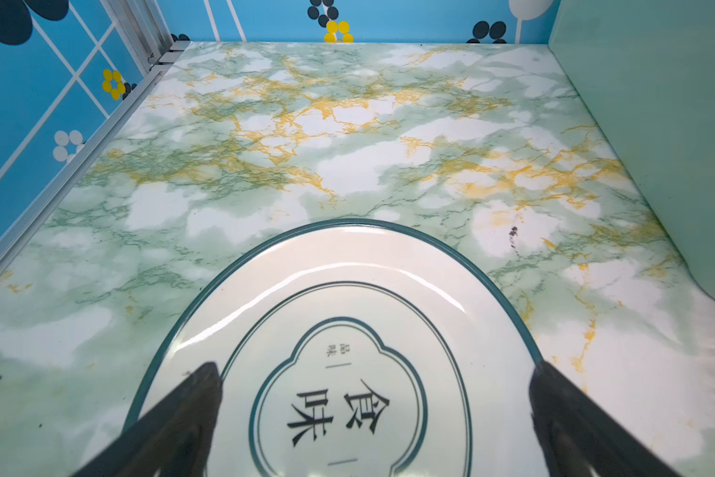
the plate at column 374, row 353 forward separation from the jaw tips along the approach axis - 4.9 cm
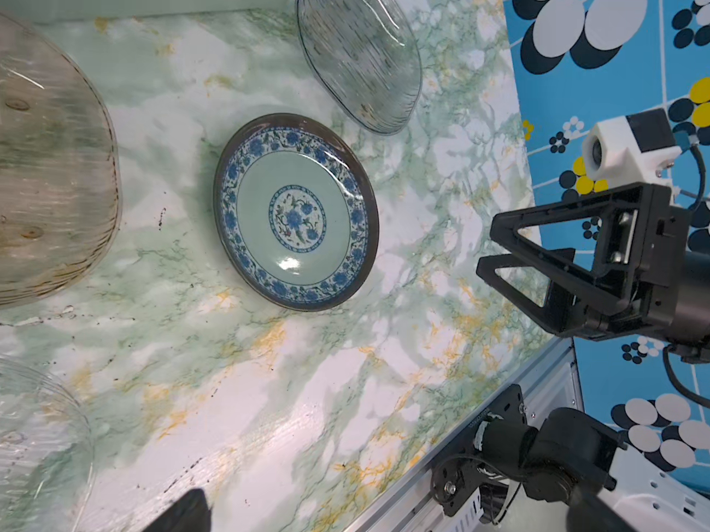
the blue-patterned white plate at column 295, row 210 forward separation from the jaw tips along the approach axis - 25.2 cm
